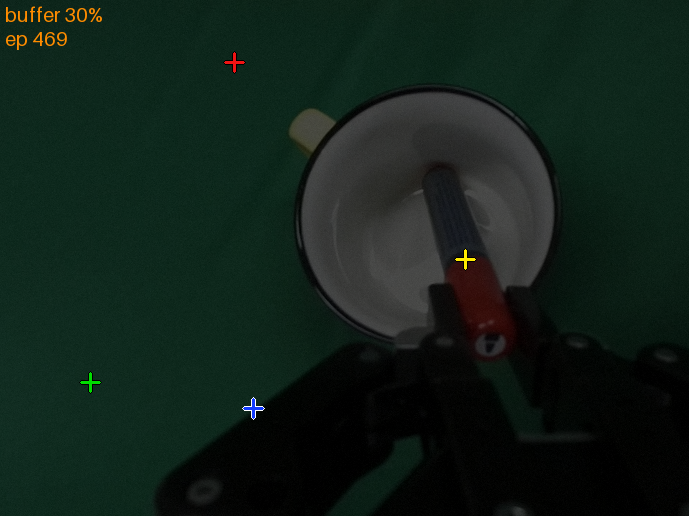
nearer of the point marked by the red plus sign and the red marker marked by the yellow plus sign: The red marker marked by the yellow plus sign.
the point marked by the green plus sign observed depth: 0.31 metres.
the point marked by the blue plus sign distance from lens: 0.28 metres.
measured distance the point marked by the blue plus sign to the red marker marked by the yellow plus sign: 0.16 metres.
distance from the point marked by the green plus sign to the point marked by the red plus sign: 0.20 metres.
